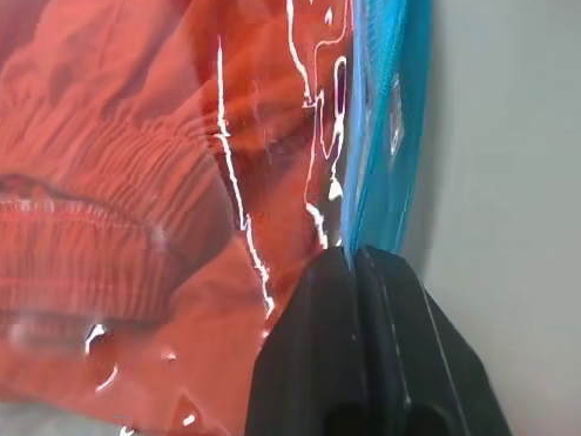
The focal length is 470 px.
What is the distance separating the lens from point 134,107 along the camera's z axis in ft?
0.499

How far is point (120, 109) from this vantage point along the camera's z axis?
15.4 centimetres

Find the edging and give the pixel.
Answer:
(397,125)

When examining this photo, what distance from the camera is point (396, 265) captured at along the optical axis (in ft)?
0.263

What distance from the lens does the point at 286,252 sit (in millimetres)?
115

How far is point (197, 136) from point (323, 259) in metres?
0.069

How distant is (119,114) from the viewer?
0.154 metres

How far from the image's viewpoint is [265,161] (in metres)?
0.127

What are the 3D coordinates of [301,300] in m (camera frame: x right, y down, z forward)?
(0.002, 0.013, 0.071)

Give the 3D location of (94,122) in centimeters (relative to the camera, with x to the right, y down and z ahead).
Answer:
(-6.4, -3.1, 15.6)

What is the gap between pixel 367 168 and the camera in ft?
0.307

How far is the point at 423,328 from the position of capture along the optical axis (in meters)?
0.064
